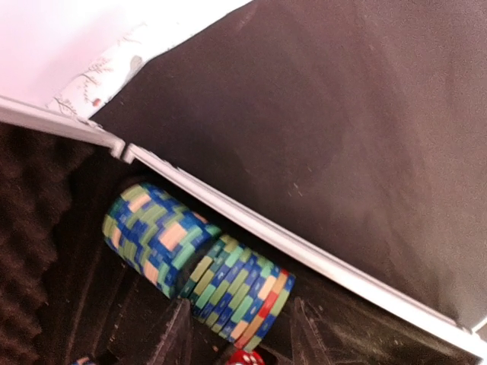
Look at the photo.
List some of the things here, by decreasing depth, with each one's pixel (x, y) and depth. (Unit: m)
1. white floral cloth: [92, 88], 0.174 m
2. colorful poker chip: [234, 263], 0.092 m
3. colorful poker chip: [205, 262], 0.092 m
4. colorful poker chip: [208, 275], 0.091 m
5. colorful poker chip: [219, 276], 0.090 m
6. colorful poker chip: [278, 305], 0.088 m
7. colorful poker chip: [216, 320], 0.087 m
8. colorful poker chip: [247, 318], 0.086 m
9. colorful poker chip: [227, 332], 0.085 m
10. colorful poker chip: [250, 330], 0.085 m

